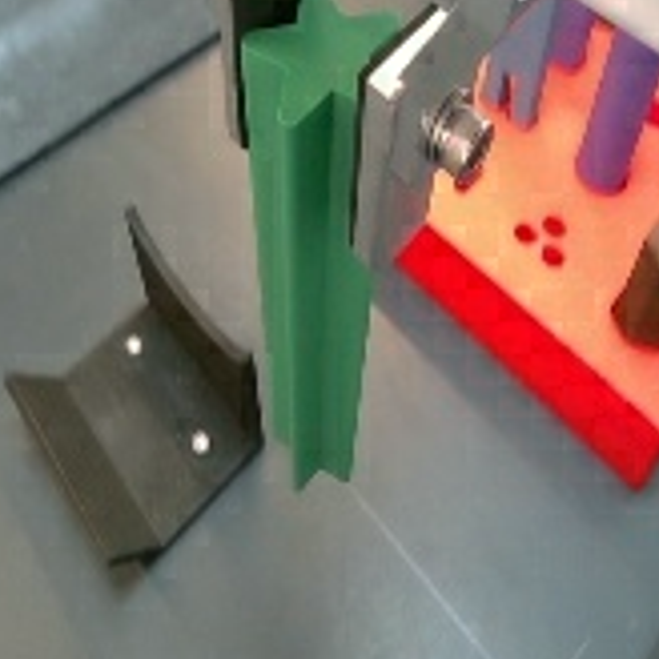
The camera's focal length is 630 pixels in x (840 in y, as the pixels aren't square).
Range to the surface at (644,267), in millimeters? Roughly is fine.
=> about 342 millimetres
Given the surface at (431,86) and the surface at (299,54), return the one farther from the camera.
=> the surface at (299,54)
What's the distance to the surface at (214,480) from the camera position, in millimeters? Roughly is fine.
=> about 376 millimetres
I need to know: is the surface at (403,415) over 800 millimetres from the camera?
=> no
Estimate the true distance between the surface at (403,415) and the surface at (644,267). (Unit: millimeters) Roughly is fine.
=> about 152 millimetres
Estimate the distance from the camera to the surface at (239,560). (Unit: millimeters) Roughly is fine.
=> about 361 millimetres
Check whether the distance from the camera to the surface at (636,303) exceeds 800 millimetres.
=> no
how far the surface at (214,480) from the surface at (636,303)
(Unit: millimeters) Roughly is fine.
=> about 252 millimetres
